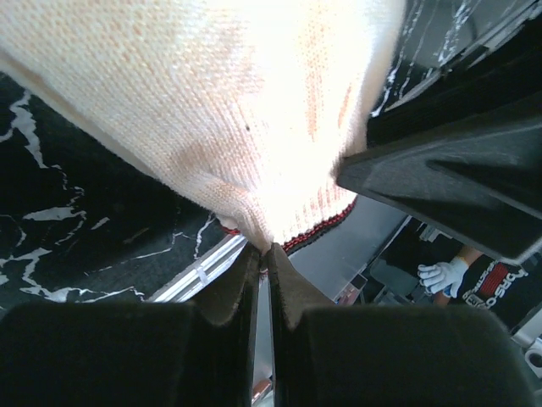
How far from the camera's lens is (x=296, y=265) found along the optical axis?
31.7 centimetres

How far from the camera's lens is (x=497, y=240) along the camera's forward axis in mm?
137

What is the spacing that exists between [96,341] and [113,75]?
6.2 cm

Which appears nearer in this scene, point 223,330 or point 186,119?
point 223,330

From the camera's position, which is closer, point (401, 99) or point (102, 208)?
point (102, 208)

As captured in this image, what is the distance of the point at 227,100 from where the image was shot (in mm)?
92

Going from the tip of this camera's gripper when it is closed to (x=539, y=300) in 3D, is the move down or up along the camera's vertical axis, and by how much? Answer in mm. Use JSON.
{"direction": "down", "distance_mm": 166}

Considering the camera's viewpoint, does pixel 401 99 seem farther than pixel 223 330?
Yes

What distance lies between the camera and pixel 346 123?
133 millimetres

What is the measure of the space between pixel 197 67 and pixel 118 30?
19 millimetres

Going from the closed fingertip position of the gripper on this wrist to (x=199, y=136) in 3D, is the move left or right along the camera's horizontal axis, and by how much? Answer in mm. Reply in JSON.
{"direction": "left", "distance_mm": 18}

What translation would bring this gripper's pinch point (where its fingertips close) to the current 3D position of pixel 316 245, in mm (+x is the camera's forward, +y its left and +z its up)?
(177, -51, -19)

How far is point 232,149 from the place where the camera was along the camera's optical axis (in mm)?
102

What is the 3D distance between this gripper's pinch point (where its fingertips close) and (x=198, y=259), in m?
0.043

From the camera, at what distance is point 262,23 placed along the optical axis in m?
0.089

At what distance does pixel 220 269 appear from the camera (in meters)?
0.203

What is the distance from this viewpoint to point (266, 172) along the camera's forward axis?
11.5 centimetres

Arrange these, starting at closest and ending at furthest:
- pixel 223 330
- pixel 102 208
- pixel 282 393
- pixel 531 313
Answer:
pixel 223 330, pixel 282 393, pixel 102 208, pixel 531 313

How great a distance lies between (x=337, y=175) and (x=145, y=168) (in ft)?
0.268

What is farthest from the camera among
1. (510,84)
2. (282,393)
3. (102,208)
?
(510,84)

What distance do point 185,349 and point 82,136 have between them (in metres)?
0.074

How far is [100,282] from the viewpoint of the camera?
0.127m

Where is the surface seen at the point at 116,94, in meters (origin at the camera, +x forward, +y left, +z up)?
(0.077, 0.035, 0.026)

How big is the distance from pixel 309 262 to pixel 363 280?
1.537 ft

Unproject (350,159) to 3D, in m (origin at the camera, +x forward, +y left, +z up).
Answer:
(0.137, -0.035, 0.019)

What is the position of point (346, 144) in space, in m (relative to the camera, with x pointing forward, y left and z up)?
(0.140, -0.035, 0.026)

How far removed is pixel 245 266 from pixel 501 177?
0.103m
